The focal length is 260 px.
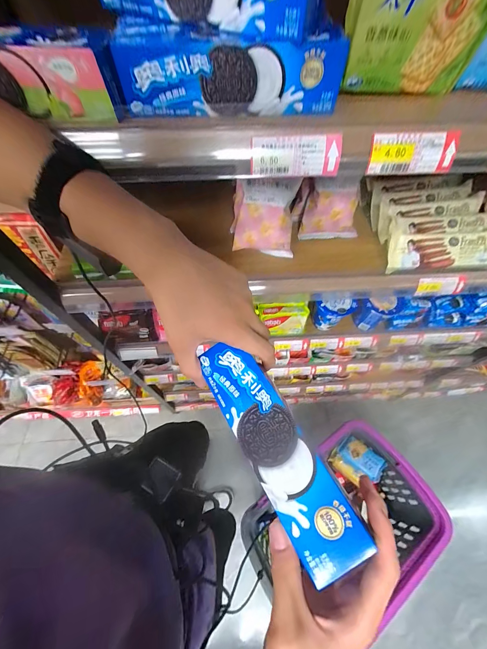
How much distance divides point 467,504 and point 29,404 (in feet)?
7.23

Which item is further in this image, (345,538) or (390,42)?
(390,42)

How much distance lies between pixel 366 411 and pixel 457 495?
58.4 cm

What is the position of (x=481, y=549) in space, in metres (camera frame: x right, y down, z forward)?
(1.103, 1.041, 1.218)

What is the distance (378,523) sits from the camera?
200 mm

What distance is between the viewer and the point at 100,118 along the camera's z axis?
0.26m

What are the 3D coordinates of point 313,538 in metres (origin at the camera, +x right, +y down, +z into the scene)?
(0.053, 0.164, 0.201)

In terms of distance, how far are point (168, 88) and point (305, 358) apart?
0.75 meters

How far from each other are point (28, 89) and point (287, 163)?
257 millimetres

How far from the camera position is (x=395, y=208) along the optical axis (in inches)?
20.26

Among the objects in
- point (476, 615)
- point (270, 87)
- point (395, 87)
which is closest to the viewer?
point (270, 87)

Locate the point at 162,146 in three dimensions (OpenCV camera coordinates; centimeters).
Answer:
(-8.3, -18.2, 26.9)

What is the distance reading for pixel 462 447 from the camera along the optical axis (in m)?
1.43

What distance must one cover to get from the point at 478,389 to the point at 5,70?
74.97 inches

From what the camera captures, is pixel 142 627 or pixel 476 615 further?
pixel 476 615

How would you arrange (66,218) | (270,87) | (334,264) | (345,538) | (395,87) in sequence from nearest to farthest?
(345,538) → (66,218) → (270,87) → (395,87) → (334,264)

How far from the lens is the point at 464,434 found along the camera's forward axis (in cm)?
144.3

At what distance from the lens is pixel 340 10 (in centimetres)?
23.6

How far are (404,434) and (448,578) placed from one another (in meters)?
0.59

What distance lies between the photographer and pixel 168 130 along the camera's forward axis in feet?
0.88

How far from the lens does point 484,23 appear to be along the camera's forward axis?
247mm

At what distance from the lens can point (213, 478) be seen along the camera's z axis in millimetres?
1294

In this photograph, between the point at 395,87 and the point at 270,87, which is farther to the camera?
the point at 395,87
